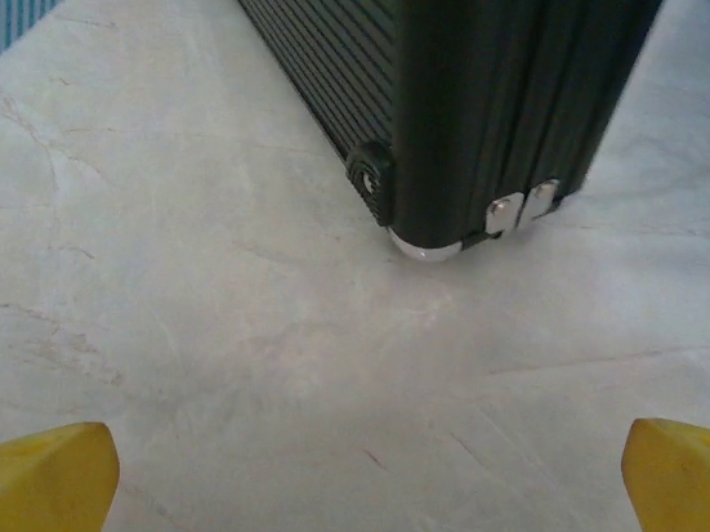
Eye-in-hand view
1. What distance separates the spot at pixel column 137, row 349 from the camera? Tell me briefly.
15.2 centimeters or so.
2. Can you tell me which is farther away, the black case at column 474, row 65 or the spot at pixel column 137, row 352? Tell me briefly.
Probably the spot at pixel column 137, row 352.
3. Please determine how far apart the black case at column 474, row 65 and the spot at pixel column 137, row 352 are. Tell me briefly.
Just about 12.2 centimeters.
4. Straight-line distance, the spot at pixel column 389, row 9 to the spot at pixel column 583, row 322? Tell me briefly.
Looks like 10.6 centimeters.
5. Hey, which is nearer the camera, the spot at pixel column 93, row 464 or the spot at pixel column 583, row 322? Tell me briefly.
The spot at pixel column 93, row 464, I think.
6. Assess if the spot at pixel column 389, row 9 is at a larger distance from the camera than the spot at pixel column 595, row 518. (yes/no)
no
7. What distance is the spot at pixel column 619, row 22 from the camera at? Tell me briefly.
10.4 centimeters, roughly.
